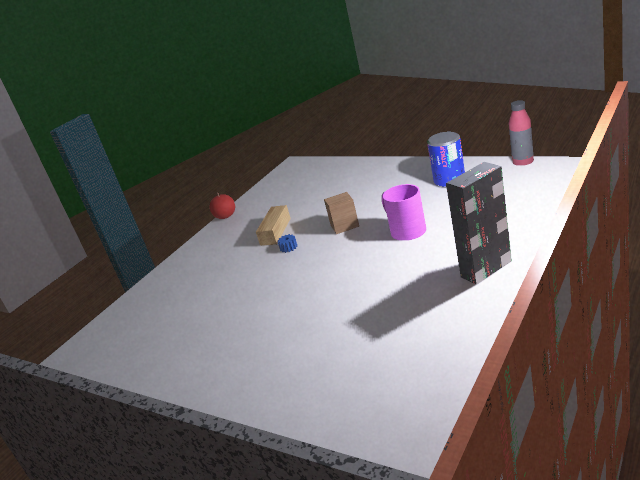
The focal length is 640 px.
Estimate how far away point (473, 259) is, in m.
1.106
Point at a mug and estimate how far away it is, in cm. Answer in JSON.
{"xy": [404, 212], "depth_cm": 128.6}
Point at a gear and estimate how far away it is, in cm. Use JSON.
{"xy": [287, 243], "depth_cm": 138.3}
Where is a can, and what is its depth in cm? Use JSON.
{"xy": [445, 157], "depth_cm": 143.7}
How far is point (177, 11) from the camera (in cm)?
437.3
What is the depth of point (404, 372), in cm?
98.3
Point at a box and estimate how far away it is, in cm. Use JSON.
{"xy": [479, 221], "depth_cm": 108.5}
